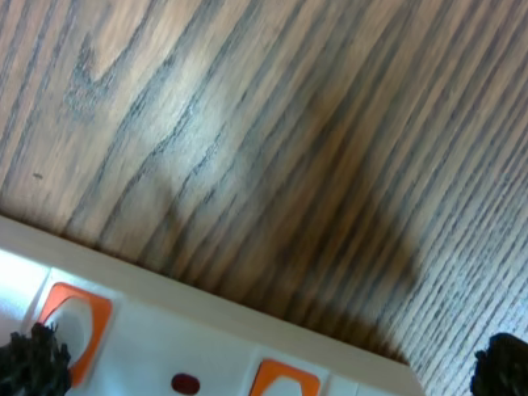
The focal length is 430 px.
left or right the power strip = left
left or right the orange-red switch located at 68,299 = left
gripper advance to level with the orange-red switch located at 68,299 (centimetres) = 1.0
